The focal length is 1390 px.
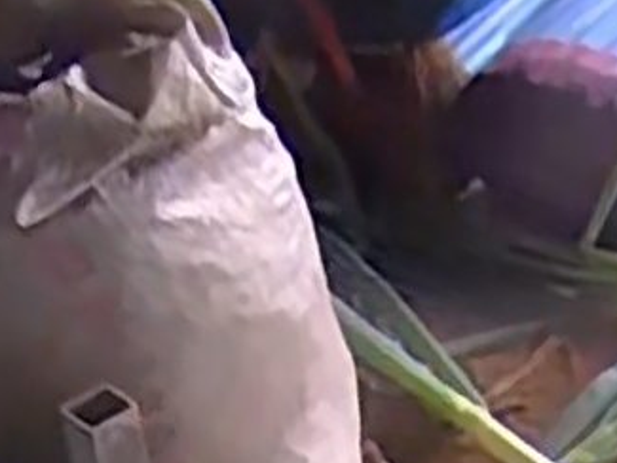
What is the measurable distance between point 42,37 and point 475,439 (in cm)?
53.6

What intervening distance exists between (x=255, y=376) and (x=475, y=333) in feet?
1.271

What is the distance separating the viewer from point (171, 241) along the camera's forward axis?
1050 millimetres

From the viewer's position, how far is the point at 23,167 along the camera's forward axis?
96.6cm

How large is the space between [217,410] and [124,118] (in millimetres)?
263

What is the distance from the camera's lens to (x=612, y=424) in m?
1.220

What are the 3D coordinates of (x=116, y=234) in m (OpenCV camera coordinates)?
(-0.143, 0.002, 1.033)

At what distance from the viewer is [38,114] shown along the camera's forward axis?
3.164ft

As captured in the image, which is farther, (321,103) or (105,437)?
(321,103)

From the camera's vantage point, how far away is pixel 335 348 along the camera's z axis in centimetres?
124.1

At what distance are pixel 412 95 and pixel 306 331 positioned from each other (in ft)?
1.887

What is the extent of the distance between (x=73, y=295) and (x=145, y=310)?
0.057 m

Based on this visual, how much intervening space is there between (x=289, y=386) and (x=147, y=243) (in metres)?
0.176

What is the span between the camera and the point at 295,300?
1.158m

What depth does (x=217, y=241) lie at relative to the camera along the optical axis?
108.5 centimetres

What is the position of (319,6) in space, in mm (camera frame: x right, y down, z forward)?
(14, -274, 1687)

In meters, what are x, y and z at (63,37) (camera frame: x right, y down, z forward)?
(-0.213, -0.169, 1.200)

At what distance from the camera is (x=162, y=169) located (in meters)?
1.057

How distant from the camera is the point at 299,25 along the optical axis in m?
1.706
